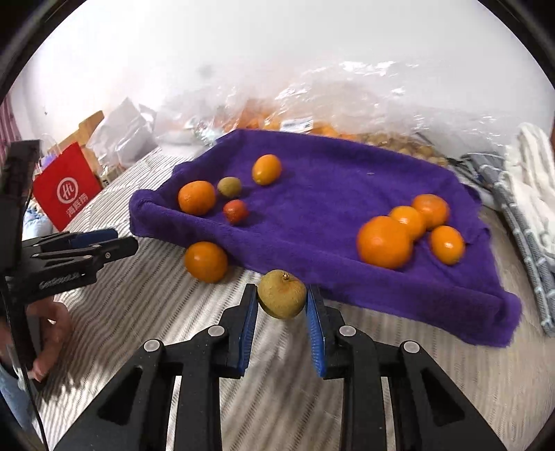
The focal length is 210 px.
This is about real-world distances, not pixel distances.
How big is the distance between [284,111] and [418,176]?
9.91 inches

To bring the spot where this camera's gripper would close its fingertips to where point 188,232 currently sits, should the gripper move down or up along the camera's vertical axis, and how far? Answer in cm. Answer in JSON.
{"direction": "up", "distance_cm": 3.9}

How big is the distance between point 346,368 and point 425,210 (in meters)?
0.172

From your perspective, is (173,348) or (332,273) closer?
(173,348)

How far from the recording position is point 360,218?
19.8 cm

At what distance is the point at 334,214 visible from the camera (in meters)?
0.203

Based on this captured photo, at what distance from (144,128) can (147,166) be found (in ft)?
0.713

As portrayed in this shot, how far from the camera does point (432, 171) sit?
0.222m

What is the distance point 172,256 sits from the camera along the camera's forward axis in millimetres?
181

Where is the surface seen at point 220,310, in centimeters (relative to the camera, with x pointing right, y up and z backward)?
(-4.4, -5.4, -14.4)

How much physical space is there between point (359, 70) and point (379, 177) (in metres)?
0.210

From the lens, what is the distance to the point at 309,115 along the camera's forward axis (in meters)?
0.331

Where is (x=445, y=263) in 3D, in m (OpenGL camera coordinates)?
(0.143, -0.024, -0.145)

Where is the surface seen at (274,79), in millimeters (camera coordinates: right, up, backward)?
(-14, 325, -358)

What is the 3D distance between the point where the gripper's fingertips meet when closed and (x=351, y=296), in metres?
0.047

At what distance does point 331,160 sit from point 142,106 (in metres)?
0.659

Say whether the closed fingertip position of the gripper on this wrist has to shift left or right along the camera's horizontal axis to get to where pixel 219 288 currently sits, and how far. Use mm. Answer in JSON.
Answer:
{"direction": "left", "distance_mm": 49}

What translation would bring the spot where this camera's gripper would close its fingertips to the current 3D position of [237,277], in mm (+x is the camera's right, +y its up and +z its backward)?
(-36, 4, -35)

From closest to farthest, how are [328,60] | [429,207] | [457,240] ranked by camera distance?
1. [457,240]
2. [429,207]
3. [328,60]

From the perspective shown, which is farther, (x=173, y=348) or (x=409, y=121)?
(x=409, y=121)

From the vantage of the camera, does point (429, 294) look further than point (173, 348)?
Yes

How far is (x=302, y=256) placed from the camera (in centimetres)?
13.2

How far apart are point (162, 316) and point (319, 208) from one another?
17.2cm

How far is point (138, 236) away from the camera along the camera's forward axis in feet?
0.657

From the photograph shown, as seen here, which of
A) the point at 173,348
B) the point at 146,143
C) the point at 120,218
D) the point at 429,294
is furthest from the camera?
the point at 146,143

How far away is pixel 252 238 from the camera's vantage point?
142 mm

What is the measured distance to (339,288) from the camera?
13.6 centimetres
